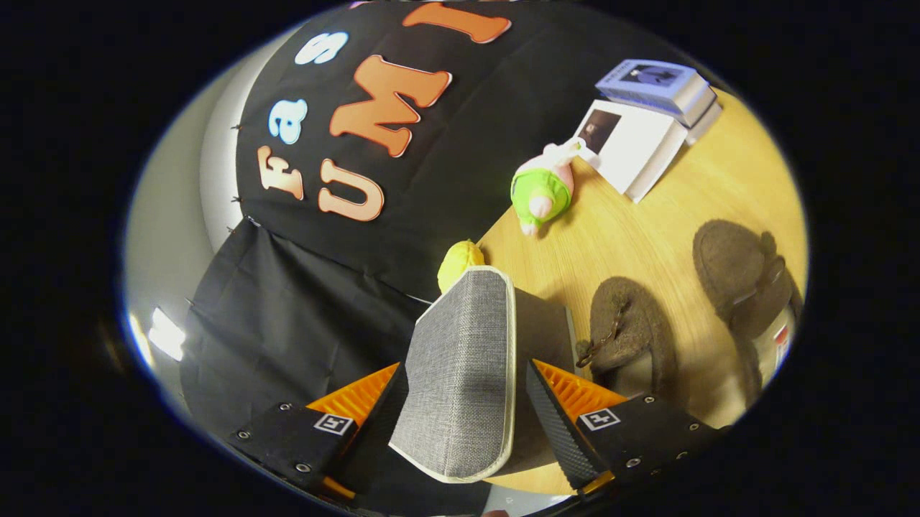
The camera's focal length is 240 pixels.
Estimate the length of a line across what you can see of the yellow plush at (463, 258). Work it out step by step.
True size ≈ 14.5 cm
Endpoints: (437, 278), (479, 247)
Size in pixels = sqrt((479 - 437)^2 + (278 - 247)^2) = 52 px
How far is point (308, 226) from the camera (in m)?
0.927
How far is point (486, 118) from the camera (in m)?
0.523
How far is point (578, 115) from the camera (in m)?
0.457
